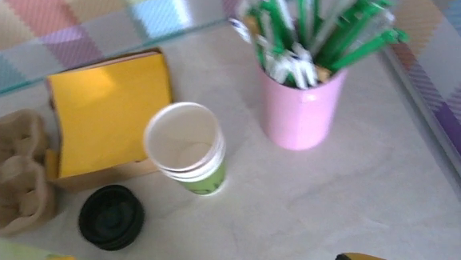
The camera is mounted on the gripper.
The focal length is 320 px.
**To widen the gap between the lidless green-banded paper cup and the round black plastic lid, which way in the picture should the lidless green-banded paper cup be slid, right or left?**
right

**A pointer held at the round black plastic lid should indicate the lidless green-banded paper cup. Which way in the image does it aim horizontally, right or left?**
right

